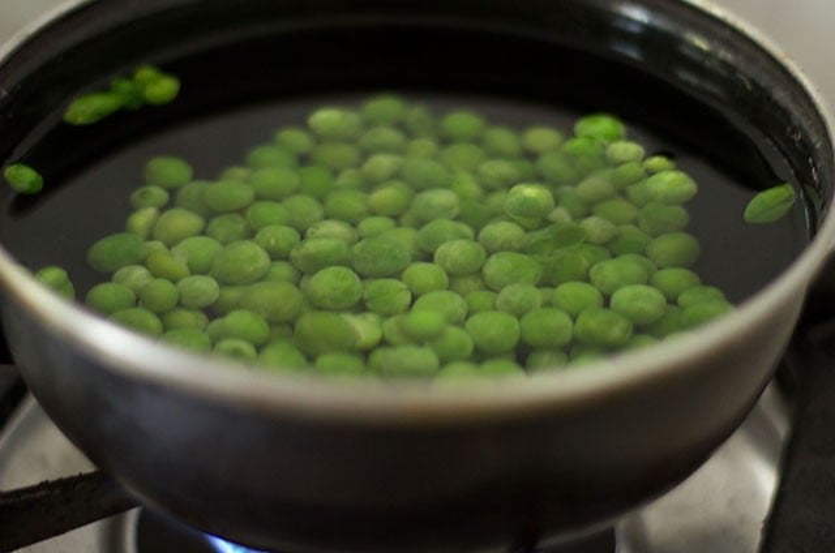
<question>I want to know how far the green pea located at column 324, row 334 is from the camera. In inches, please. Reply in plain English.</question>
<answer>Approximately 10.8 in.</answer>
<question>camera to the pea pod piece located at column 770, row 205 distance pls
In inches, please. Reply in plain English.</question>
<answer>11.7 in or so.</answer>
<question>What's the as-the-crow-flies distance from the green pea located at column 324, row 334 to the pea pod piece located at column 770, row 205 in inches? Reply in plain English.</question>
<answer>They're about 3.4 in apart.</answer>
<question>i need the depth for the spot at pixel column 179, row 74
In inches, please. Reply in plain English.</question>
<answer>Estimated at 13.0 in.</answer>
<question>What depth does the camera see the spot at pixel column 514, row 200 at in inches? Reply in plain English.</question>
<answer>That's 12.2 in.</answer>
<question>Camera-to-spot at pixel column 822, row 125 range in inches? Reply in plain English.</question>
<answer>I'd say 10.7 in.</answer>
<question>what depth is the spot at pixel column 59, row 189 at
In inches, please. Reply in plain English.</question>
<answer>Its depth is about 12.1 in.</answer>
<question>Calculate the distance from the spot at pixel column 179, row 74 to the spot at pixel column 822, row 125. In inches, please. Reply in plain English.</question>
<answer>About 5.2 in, straight-line.</answer>
